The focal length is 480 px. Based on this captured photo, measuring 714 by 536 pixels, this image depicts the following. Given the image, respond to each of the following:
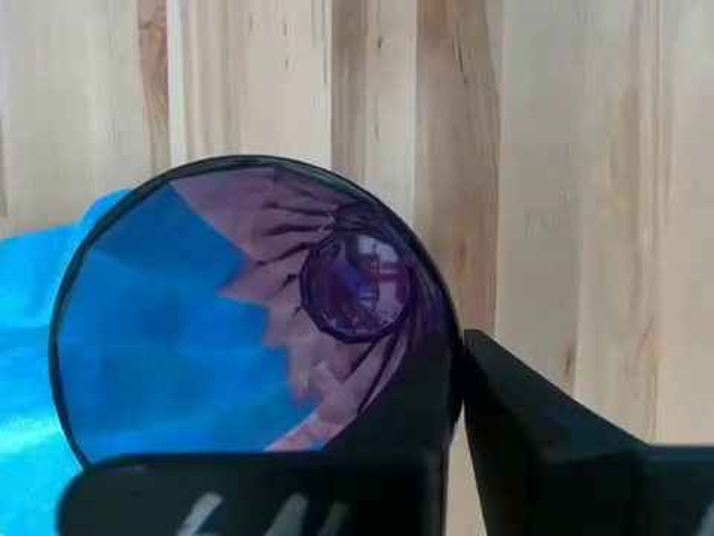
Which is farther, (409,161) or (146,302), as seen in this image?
(409,161)

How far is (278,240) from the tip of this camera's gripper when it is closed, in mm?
62

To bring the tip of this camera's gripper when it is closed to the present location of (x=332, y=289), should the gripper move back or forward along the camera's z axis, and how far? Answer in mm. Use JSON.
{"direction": "forward", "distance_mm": 35}

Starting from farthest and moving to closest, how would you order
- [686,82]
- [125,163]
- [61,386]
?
[125,163] > [686,82] > [61,386]

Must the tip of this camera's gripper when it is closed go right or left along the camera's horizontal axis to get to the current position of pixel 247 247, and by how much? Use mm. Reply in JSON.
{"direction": "left", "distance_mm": 54}

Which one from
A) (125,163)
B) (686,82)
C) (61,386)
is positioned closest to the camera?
(61,386)

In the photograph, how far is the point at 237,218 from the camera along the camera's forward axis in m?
0.136

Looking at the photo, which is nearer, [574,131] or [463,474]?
[574,131]

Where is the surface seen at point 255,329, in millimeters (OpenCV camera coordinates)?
(-29, 18, 144)

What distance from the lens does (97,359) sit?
13.2 centimetres

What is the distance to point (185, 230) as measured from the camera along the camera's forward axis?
0.135 metres

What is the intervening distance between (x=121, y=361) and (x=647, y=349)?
24.2 centimetres

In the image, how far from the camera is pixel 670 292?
0.236 meters

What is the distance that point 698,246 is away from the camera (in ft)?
0.759

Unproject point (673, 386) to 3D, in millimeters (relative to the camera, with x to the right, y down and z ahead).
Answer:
(170, 64, 240)

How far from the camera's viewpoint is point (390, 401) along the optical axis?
0.231 ft

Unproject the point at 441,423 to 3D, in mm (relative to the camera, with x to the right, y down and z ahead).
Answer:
(11, 21, 64)

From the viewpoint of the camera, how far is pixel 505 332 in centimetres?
25.2

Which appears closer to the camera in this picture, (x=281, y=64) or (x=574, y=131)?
(x=574, y=131)

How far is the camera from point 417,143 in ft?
0.822

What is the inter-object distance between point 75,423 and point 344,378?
6.8 cm

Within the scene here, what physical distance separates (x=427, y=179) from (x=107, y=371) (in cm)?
17.3

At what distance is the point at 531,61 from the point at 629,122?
6.0cm

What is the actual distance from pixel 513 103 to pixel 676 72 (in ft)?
0.274

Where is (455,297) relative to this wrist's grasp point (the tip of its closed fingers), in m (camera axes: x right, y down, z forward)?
(0.030, -0.003, 0.148)

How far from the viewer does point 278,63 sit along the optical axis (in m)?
0.258

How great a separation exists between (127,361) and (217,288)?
0.096ft
